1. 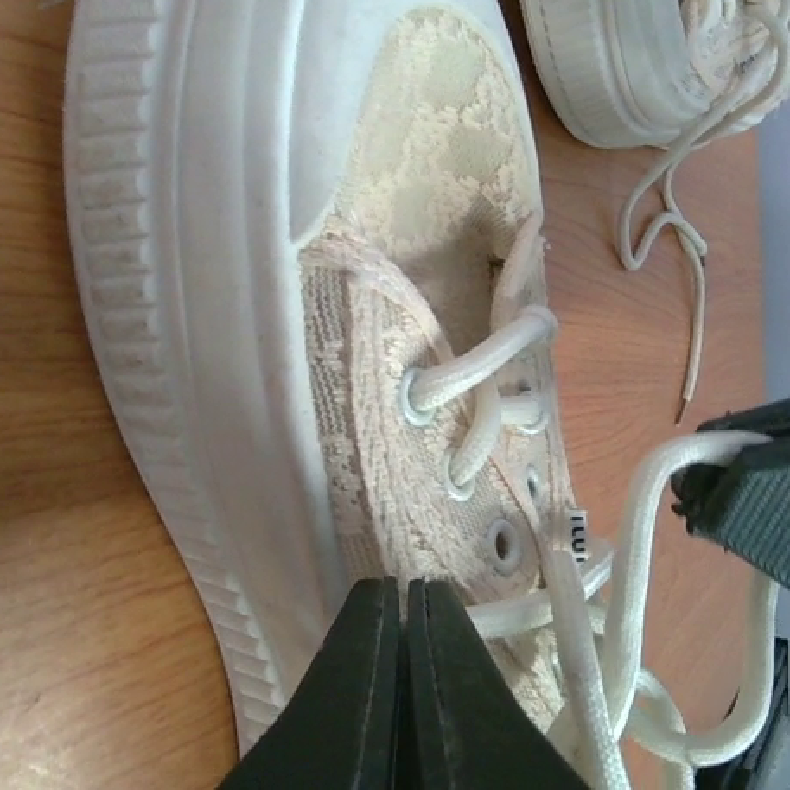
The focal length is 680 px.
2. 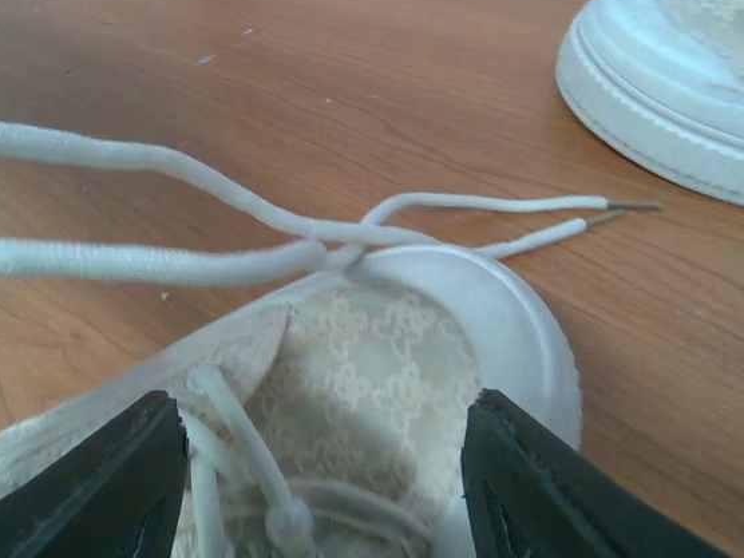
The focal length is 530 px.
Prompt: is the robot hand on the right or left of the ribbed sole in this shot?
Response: left

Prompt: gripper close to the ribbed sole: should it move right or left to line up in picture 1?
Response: left

